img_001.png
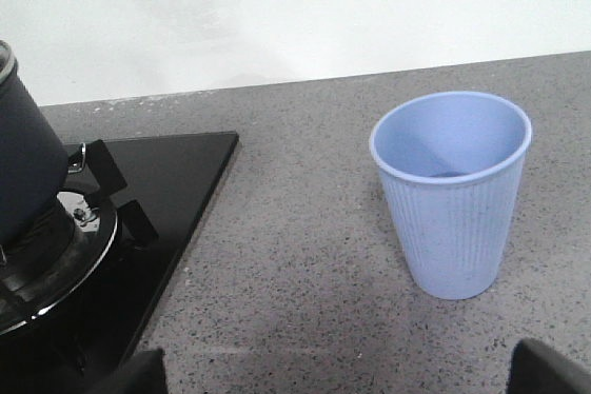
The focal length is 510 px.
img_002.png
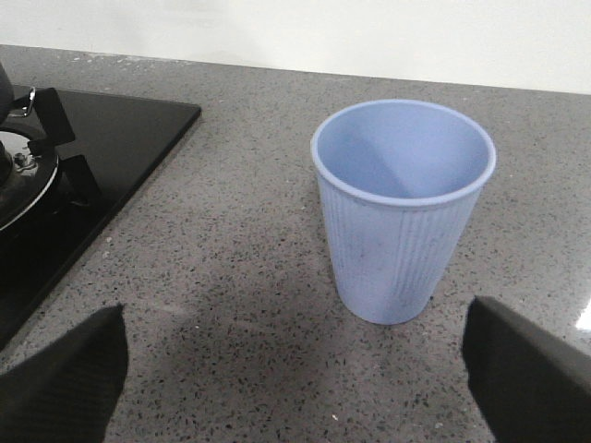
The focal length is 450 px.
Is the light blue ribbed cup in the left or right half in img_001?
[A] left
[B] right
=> [B] right
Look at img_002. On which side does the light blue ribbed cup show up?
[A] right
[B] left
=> [A] right
